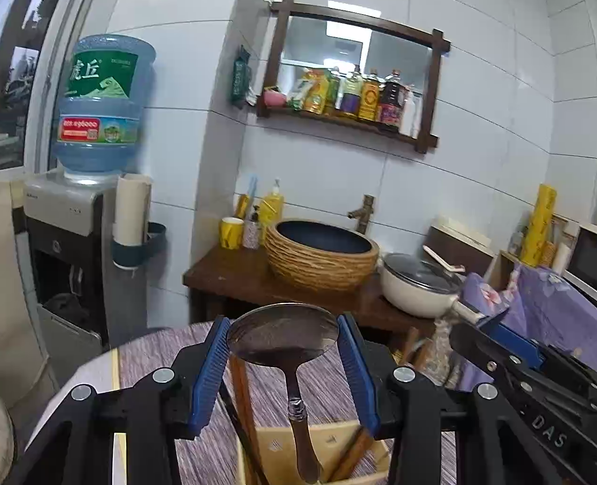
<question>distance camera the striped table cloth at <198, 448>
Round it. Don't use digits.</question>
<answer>Thirty-one centimetres</answer>
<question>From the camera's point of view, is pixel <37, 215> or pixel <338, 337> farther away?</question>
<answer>Pixel <37, 215></answer>
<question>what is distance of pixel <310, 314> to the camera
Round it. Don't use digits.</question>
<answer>Eleven centimetres</answer>
